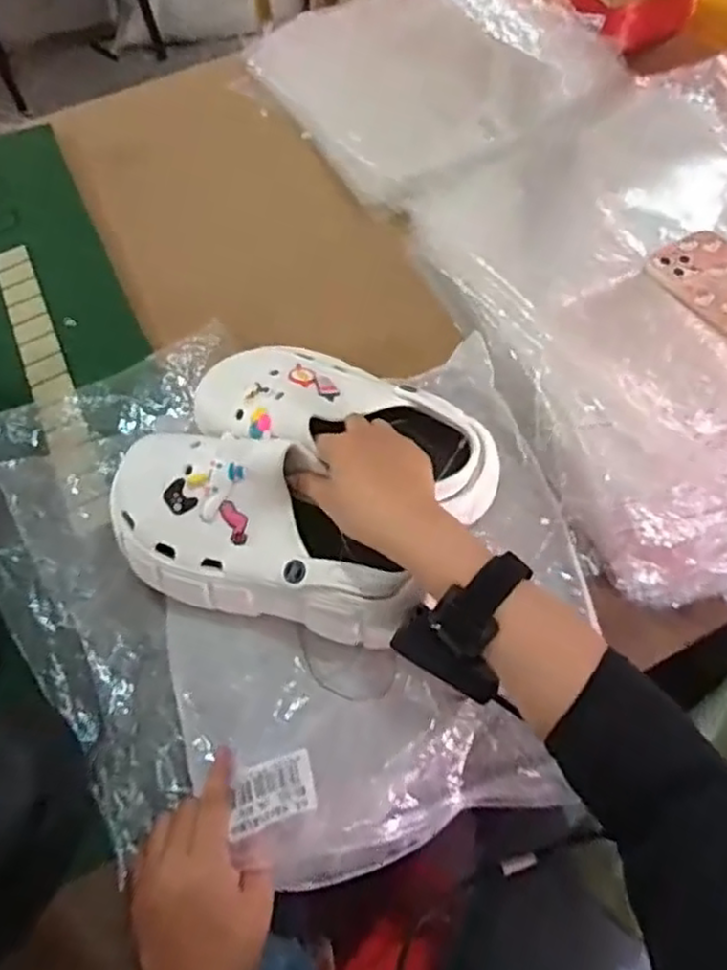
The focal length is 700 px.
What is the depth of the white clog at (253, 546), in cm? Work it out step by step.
Endpoints: (110, 515), (419, 592)
Real size ≈ 23.5 cm
Size in the image = √((419 - 110)² + (592 - 515)²) = 318 px
Depth = focal length × real size / size in the image = 700 × 23.5 / 318 = 51.7 cm
